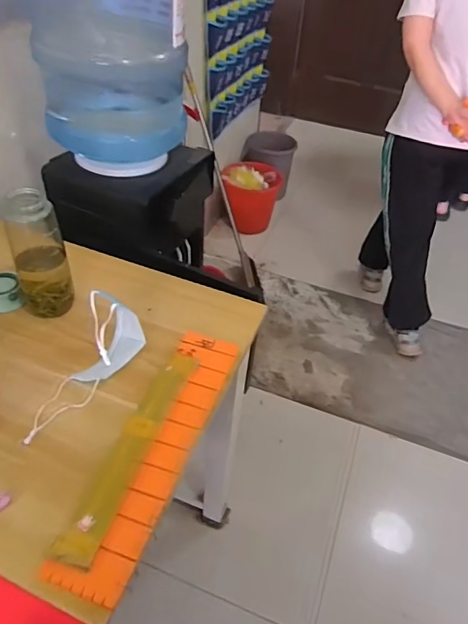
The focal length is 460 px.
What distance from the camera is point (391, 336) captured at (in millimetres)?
1733

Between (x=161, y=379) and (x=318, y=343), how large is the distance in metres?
1.177

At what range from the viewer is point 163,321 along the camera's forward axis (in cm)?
77.1

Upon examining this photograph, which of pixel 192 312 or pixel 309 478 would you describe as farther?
pixel 309 478

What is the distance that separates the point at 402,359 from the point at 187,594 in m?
1.042

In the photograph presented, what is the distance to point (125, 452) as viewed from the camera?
542 millimetres

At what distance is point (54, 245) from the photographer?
25.71 inches

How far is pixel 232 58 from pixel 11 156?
3.775 ft

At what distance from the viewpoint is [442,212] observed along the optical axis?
7.812 feet

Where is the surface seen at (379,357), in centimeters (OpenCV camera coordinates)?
(52.9, 16.6, 168.2)

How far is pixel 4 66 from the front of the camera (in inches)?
36.69

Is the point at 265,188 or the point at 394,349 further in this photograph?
the point at 265,188

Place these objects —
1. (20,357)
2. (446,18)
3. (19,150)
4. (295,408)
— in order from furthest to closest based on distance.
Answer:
(295,408) → (446,18) → (19,150) → (20,357)

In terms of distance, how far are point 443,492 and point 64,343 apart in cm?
111.4

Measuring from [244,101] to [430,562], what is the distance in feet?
6.159

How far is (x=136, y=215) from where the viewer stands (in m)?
0.838

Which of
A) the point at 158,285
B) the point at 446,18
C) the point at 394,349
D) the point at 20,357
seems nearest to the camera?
the point at 20,357

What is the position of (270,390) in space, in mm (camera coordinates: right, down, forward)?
(122, 259, 1546)

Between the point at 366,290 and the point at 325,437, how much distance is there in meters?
0.754

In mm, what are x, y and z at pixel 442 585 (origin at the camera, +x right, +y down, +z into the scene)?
(528, 691, 1177)

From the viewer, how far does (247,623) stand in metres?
1.063

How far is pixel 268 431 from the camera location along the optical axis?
1443 millimetres

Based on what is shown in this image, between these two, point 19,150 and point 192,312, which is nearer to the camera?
point 192,312
